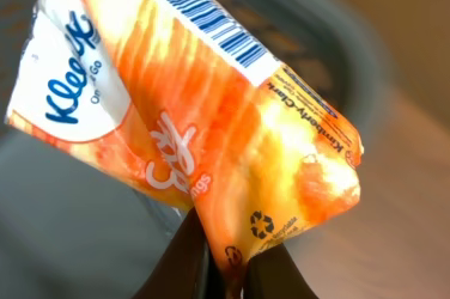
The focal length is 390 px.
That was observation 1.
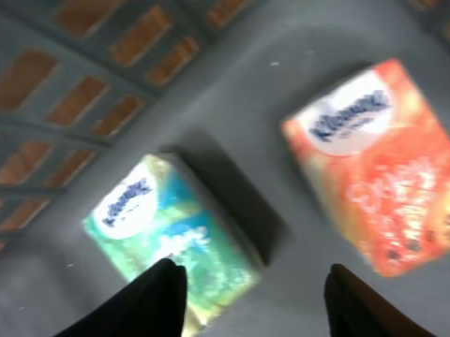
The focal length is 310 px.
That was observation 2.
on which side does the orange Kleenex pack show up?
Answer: Right.
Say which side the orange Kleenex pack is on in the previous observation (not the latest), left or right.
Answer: Left.
